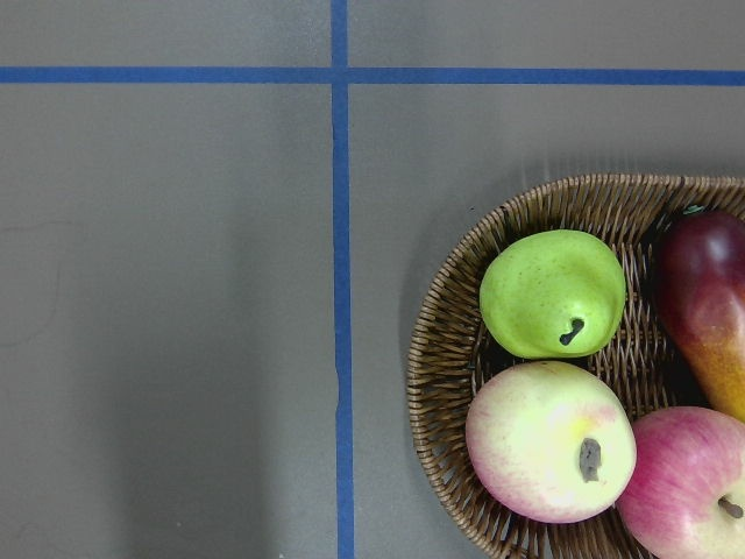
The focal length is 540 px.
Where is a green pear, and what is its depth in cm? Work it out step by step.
Pixel: (552, 297)
Edge pixels: (480, 294), (625, 294)
Size in the image = 625 - 480 = 145 px
Actual size ~ 7.4 cm
Distance from the camera = focal length * actual size / size in the image = 540 * 7.4 / 145 = 27.6 cm
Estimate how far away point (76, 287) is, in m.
0.324
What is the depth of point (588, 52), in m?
0.346
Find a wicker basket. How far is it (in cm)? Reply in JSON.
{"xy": [622, 209], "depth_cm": 31.4}
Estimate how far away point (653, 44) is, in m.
0.348
